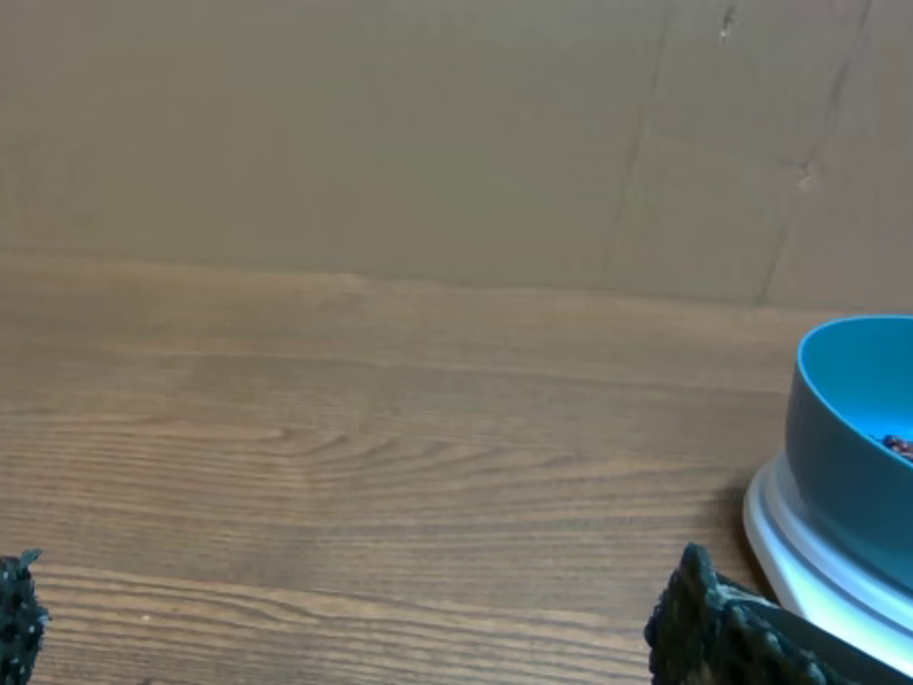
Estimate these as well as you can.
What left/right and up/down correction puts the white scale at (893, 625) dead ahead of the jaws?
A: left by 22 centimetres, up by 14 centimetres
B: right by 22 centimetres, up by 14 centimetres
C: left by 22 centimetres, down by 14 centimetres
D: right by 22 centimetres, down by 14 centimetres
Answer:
D
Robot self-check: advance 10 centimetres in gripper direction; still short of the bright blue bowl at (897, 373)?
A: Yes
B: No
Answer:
A
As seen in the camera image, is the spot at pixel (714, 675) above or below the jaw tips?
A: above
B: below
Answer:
B
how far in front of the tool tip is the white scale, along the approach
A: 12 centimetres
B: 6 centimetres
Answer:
A
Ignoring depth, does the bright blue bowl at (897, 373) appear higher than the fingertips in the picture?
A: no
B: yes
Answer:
B
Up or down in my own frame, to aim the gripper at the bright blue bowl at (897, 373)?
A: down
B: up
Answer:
A
